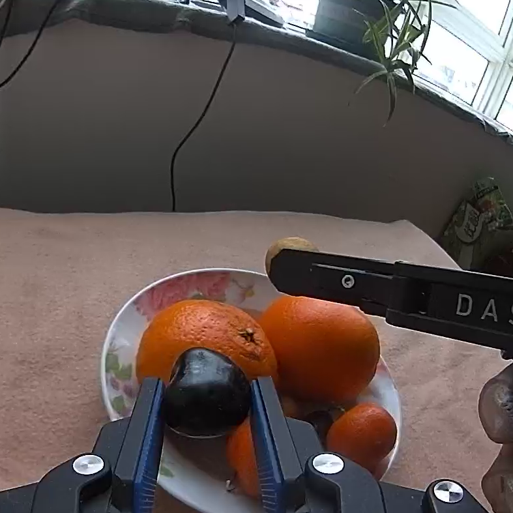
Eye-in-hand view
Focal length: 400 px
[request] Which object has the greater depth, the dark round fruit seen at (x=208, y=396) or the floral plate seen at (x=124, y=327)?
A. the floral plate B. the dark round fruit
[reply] A.
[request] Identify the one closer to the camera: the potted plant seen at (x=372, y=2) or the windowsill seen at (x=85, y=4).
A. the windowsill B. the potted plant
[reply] A.
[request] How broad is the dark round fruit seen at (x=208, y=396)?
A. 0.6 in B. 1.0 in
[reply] B.
